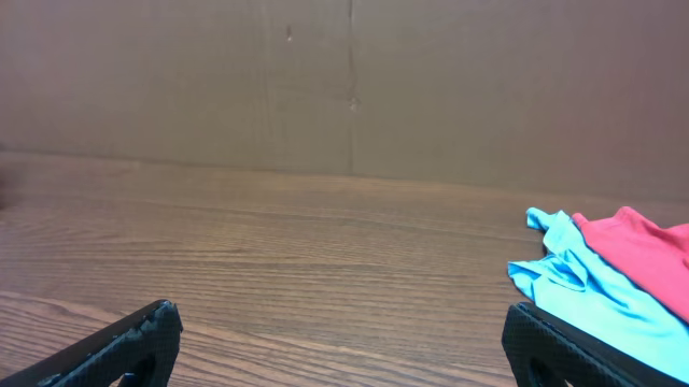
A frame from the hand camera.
Is the blue shirt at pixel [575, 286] positioned less than 0.74 meters from the arm's fingertips?
A. Yes
B. No
A
